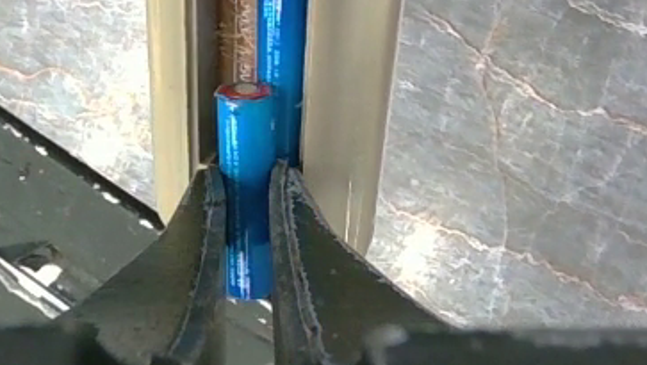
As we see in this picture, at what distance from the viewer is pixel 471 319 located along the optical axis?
348mm

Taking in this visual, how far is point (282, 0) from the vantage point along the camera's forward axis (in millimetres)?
131

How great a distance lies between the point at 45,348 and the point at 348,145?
11.6 centimetres

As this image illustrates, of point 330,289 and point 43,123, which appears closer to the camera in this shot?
point 330,289

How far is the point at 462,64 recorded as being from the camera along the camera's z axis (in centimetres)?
32.1

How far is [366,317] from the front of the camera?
8.1cm

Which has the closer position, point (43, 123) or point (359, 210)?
point (359, 210)

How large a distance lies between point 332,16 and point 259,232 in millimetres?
41

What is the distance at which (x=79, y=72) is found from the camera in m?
0.349

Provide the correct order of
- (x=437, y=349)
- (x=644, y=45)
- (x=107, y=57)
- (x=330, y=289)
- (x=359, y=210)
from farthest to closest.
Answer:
(x=107, y=57) → (x=644, y=45) → (x=359, y=210) → (x=330, y=289) → (x=437, y=349)

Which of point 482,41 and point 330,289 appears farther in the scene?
point 482,41

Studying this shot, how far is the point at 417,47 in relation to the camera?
1.056 feet

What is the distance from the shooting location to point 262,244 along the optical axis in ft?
0.471

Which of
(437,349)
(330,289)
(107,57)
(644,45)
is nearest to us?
(437,349)

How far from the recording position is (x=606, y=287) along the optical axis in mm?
335

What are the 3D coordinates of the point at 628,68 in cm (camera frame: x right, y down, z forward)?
(12.0, -4.6, 31.1)

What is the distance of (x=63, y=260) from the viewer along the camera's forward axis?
0.371m

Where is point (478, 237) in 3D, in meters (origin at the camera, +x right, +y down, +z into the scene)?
(0.065, 0.022, 0.338)

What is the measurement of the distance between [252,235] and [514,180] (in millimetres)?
209

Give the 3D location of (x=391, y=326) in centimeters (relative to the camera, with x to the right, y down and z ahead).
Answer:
(0.6, 1.4, 7.9)

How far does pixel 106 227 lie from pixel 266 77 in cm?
24.6

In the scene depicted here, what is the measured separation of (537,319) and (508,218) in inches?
1.80

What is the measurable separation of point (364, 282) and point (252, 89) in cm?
5.6
